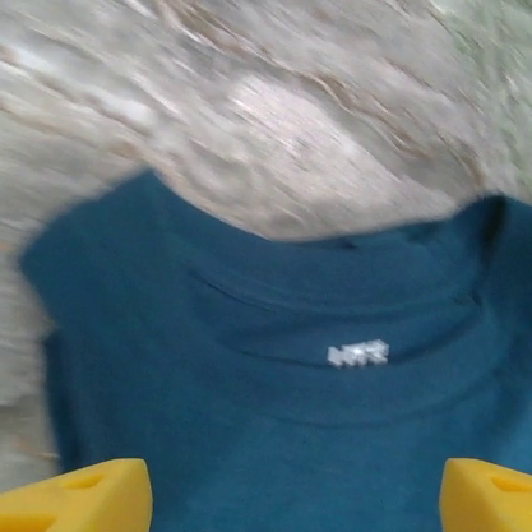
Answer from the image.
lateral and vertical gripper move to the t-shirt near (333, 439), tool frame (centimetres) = 1 to the right / 5 down
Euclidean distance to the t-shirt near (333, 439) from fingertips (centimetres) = 9
